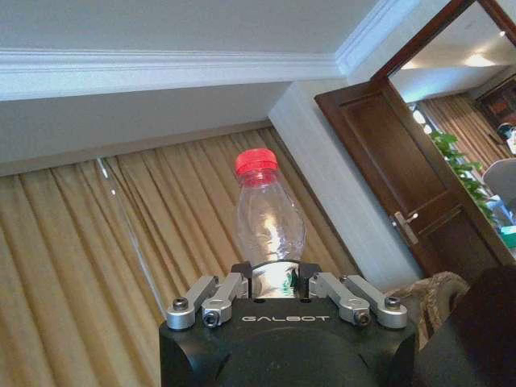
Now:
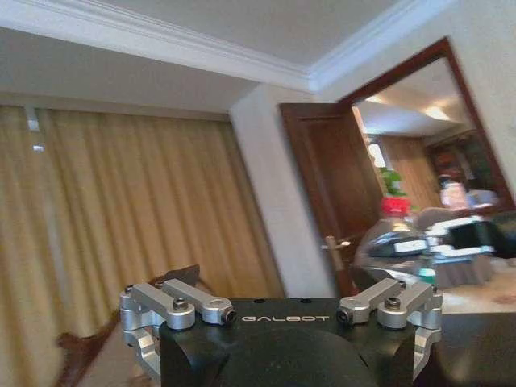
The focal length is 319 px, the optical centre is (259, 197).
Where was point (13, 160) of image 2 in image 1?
[97, 206]
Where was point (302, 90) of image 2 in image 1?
[333, 78]
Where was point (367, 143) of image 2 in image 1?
[411, 112]
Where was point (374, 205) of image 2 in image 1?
[435, 172]
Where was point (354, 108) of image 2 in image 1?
[390, 80]
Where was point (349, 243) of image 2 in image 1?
[417, 214]
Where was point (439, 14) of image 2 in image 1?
out of view
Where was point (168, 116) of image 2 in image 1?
[213, 136]
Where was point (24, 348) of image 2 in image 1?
[144, 366]
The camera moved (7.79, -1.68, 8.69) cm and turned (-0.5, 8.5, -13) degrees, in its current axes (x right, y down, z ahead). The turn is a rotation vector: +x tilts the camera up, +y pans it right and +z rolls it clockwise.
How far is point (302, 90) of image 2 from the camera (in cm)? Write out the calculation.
Same point in image 1: (333, 78)
Lens distortion: small
With the camera's turn undone = (333, 78) rotated by (0.5, -8.5, 13) degrees = (309, 92)
Disparity in x = 309 - 302 = 7 px, too small to triangulate
Depth by eye ≈ 276.9 cm
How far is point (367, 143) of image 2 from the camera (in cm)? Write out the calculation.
Same point in image 1: (411, 112)
Lens distortion: small
With the camera's turn undone = (411, 112) rotated by (0.5, -8.5, 13) degrees = (371, 143)
Disparity in x = 371 - 367 = 4 px, too small to triangulate
Depth by eye ≈ 261.5 cm
